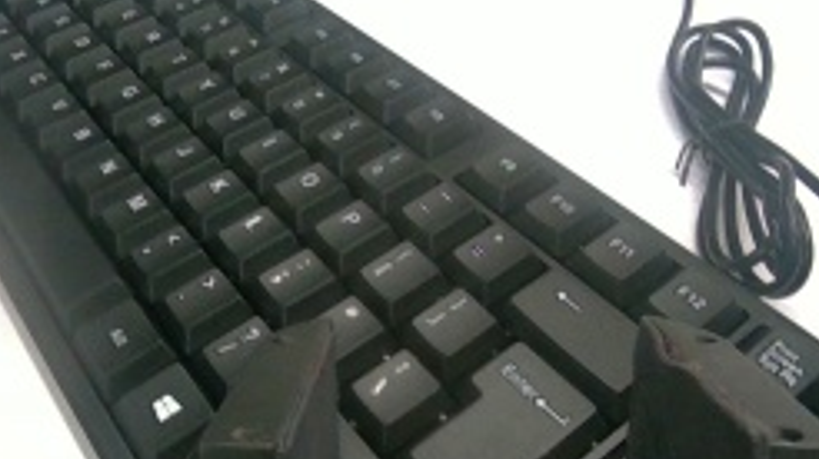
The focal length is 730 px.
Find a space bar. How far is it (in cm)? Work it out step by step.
Pixel: (71, 271)
Opposite edges: (1, 218), (55, 186)
Size in the image = √((55 − 1)² + (218 − 186)²) = 63 px
Actual size ≈ 1.6 cm
Distance from the camera = focal length × actual size ÷ size in the image = 730 × 1.6 ÷ 63 = 18.5 cm
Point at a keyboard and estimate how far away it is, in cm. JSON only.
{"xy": [224, 177], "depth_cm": 18.5}
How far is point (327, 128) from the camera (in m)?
0.194
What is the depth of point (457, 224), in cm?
16.9
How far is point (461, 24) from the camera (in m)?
0.264
